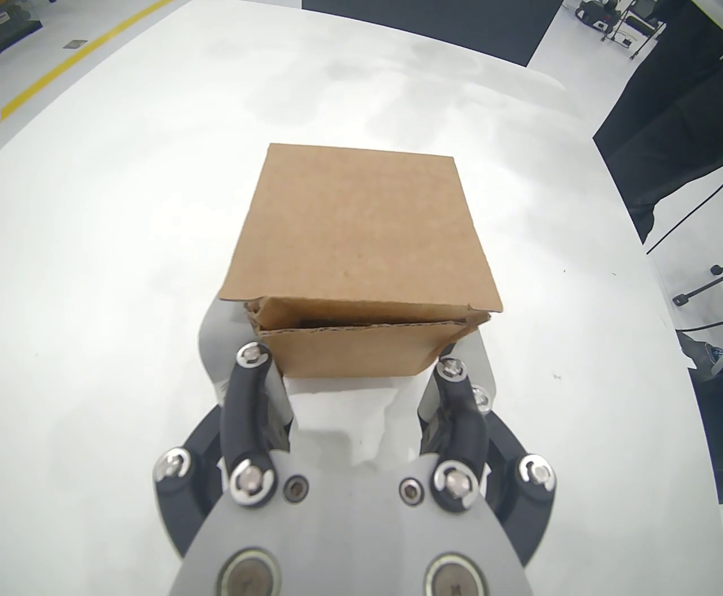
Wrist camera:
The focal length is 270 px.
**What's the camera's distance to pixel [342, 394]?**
0.150 m

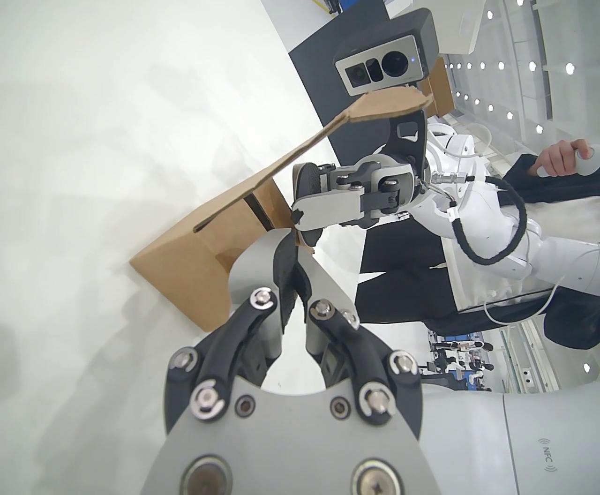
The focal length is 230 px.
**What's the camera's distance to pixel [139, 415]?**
0.133 m

